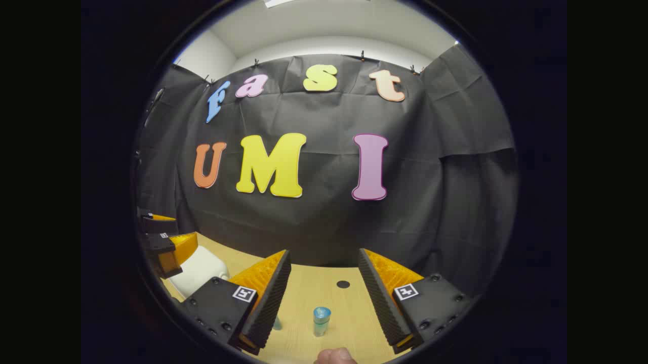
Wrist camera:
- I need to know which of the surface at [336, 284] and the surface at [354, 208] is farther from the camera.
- the surface at [354, 208]
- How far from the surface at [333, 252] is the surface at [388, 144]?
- around 25in
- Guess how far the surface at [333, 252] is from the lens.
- around 31in
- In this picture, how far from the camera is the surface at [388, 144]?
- around 28in
